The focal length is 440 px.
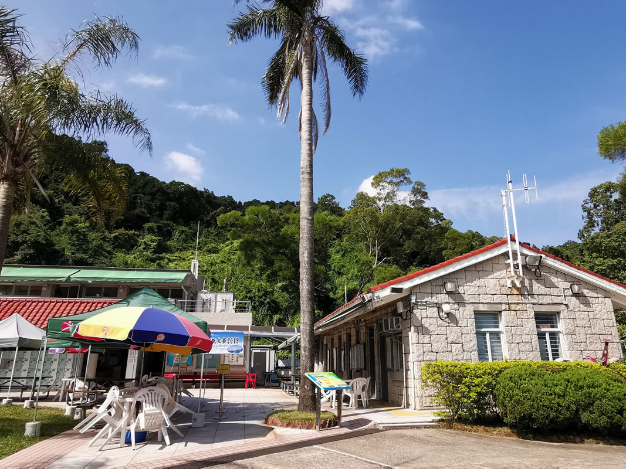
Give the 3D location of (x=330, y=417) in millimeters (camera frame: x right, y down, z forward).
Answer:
(336, 3446, 8227)

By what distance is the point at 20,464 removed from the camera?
552 cm

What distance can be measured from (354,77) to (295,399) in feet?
35.5

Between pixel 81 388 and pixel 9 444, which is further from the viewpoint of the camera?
pixel 81 388

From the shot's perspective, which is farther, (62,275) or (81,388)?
(62,275)

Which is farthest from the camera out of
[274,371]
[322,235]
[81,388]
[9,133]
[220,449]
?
[322,235]

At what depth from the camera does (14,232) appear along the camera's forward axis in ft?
119

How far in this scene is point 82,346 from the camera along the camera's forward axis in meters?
11.6

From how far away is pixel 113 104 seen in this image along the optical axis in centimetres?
998

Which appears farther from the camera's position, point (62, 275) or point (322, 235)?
point (322, 235)

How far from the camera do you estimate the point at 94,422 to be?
710 cm

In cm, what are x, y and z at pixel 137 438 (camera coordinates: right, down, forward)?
(-286, 335, 731)

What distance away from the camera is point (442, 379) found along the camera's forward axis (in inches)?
340

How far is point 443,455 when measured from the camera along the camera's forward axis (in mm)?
6124

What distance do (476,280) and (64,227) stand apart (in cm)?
4131

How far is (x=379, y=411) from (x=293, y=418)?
3.08 meters

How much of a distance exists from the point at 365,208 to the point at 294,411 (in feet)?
87.1

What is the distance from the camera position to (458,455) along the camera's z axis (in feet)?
20.2

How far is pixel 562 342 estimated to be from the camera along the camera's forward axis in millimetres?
11127

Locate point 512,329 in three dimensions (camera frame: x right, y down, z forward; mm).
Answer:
(5115, 2425, 10938)

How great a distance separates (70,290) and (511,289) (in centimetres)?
2315

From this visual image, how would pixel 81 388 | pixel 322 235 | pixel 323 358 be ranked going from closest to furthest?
pixel 81 388 → pixel 323 358 → pixel 322 235

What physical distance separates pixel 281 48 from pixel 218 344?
9423mm
